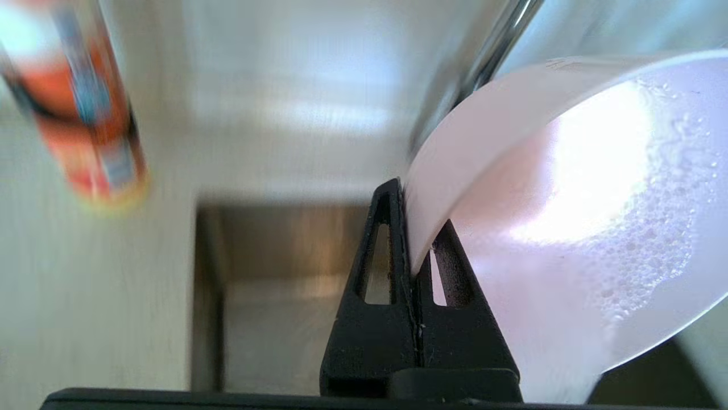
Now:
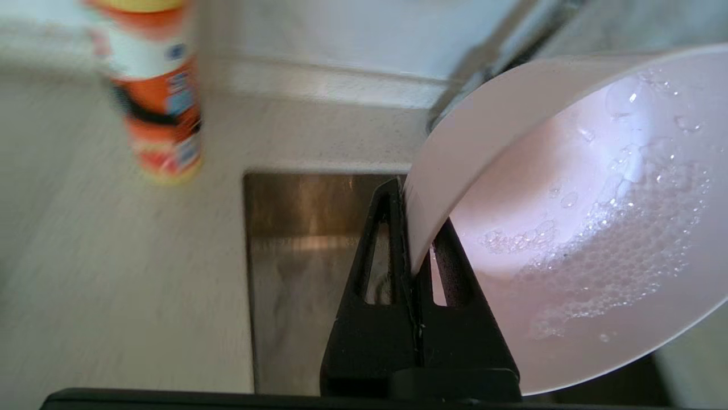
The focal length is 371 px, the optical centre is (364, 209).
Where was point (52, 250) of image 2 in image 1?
out of view
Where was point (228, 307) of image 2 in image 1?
[165, 348]
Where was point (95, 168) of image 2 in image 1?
[21, 196]
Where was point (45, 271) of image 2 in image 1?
out of view
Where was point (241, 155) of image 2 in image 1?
[196, 178]
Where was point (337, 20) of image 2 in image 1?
[296, 34]
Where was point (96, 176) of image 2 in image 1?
[21, 204]
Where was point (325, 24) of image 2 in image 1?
[283, 39]
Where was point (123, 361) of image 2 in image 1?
out of view
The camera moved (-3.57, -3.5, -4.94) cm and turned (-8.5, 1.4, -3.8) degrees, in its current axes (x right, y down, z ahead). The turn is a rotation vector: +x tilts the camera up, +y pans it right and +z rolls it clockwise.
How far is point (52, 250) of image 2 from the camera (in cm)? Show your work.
Match in image 1: out of view, so can't triangulate
Estimated depth ≈ 28.9 cm
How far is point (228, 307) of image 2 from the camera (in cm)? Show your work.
Match in image 1: (165, 348)
Lens distortion: small
Without the rotation = (165, 348) rotated by (8.5, -1.4, 3.8) degrees = (155, 276)
Disparity in x = 155 - 228 = -73 px
Pixels from centre = 155 - 364 = -209 px
Depth = (focal length · move right - pixels from centre · move ahead) / disparity = (371 · (-3.57) - (-209) · (-4.94)) / (-73) = (-1324.47 - 1032.46) / (-73) = -2356.93 / (-73) = 32.3 cm
